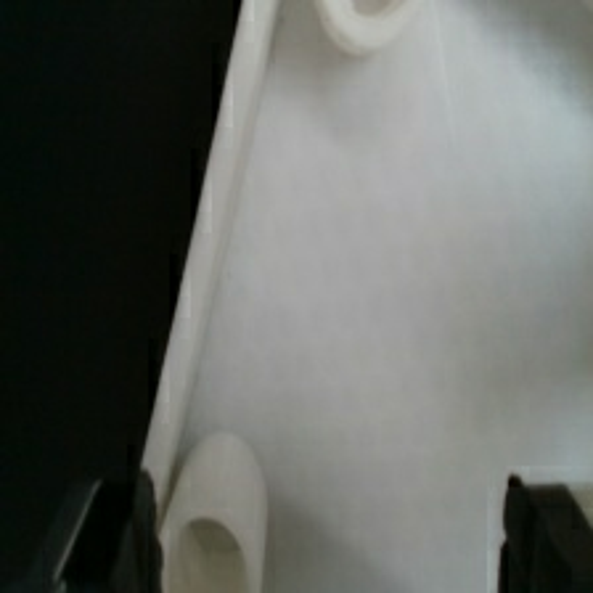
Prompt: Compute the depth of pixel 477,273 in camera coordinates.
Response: Around 0.139 meters.

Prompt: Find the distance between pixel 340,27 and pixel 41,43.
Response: That's roughly 0.098 meters.

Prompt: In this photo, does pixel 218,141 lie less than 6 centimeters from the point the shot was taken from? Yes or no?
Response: No

